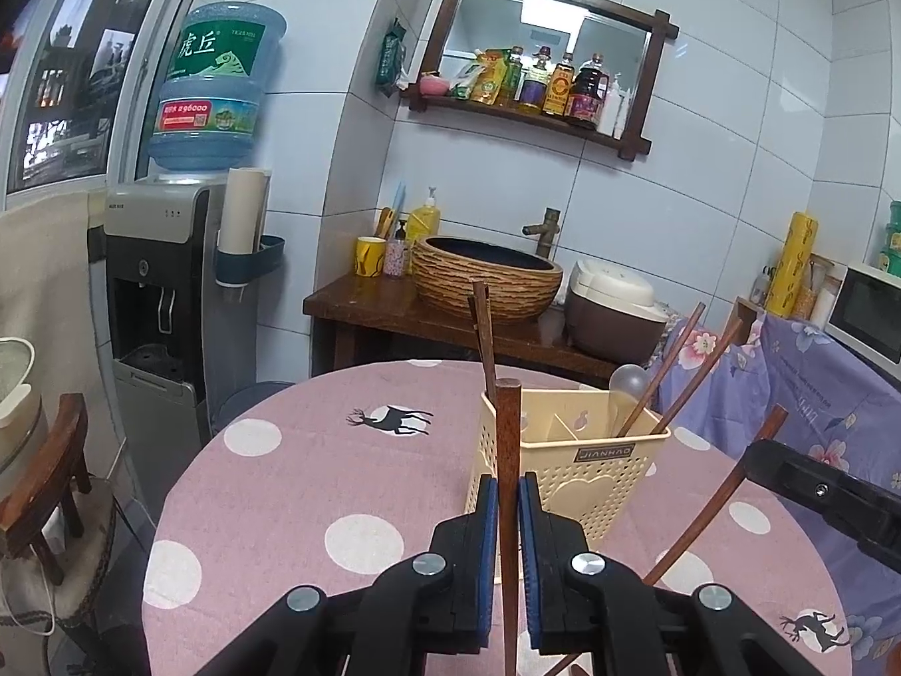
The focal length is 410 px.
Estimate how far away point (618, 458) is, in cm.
29.3
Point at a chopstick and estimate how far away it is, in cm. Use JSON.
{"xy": [660, 377], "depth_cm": 33.4}
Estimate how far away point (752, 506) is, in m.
0.504
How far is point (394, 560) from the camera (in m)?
0.317
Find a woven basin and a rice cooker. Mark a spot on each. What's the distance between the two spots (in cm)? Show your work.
Woven basin: at (524, 281), depth ≈ 88.2 cm
Rice cooker: at (616, 321), depth ≈ 83.8 cm
Offset across the image ≈ 21.3 cm
Depth offset = 88.2 - 83.8 = 4.4 cm
Straight-line distance = √(offset across the image² + depth offset²) = √(21.3² + 4.4²) = 21.7 cm
